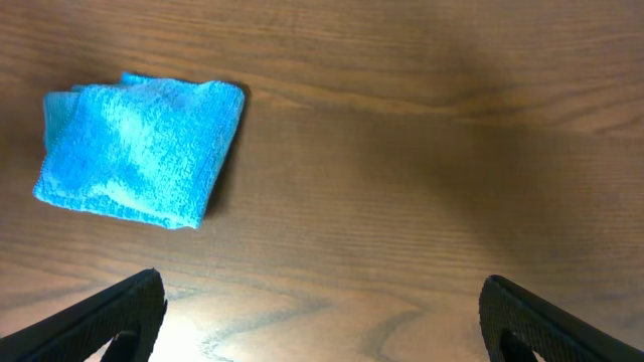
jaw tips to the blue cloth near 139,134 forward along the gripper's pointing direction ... 0.187 metres.
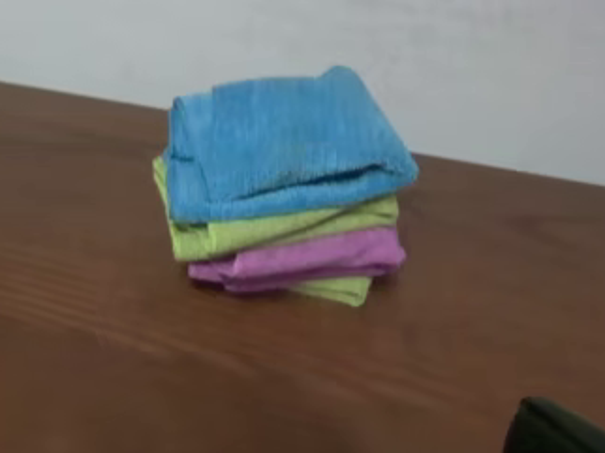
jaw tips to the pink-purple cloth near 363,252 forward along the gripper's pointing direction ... 0.306 metres.
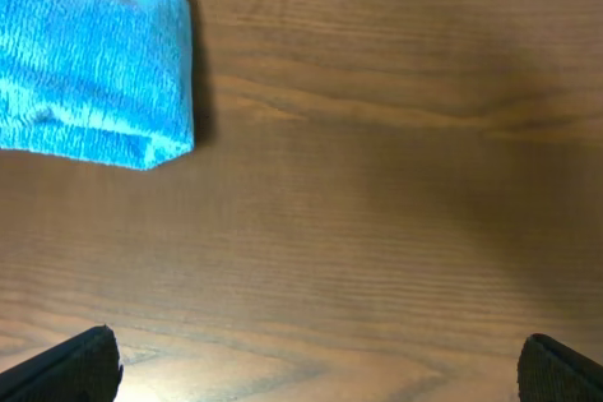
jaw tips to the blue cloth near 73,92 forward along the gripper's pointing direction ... 0.210 metres.
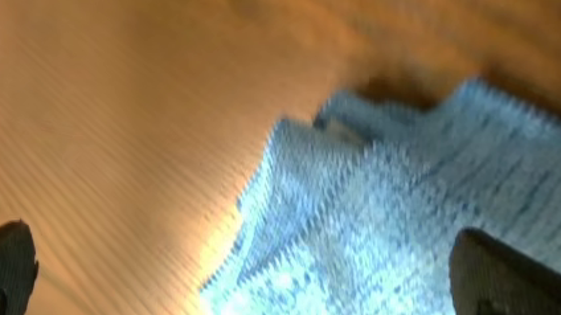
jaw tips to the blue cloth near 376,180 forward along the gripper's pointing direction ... 0.032 metres.
